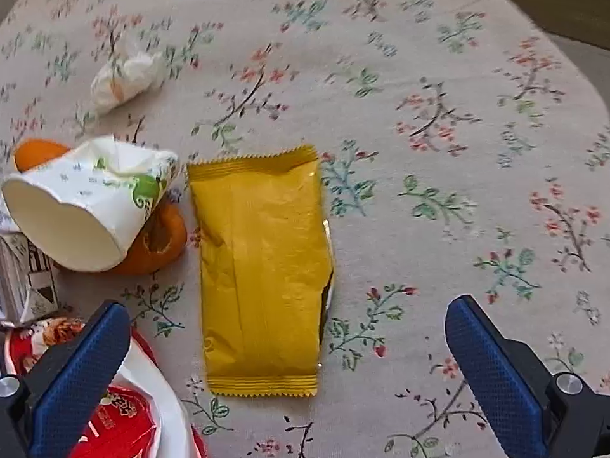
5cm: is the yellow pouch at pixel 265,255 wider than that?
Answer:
Yes
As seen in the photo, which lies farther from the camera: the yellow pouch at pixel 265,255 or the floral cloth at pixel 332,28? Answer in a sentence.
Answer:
Of the yellow pouch at pixel 265,255 and the floral cloth at pixel 332,28, the more remote from the camera is the floral cloth.
